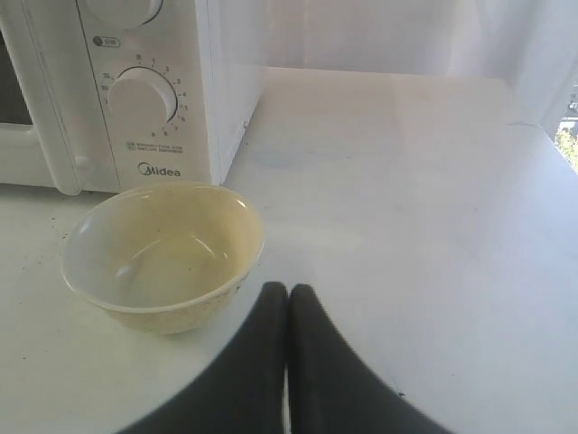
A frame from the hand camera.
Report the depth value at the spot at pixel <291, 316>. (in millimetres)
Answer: 96 millimetres
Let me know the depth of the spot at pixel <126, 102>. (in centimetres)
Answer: 32.4 centimetres
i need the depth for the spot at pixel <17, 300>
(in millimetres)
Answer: 327 millimetres
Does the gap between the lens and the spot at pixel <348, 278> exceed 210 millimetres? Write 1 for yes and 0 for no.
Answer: 1
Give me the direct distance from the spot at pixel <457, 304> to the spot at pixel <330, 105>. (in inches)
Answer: 14.2 inches
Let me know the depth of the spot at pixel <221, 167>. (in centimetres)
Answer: 42.2 centimetres
